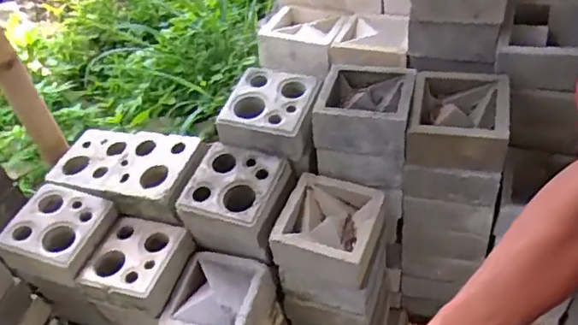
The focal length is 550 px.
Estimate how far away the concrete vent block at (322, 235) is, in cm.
126.0
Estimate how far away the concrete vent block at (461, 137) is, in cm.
125.1
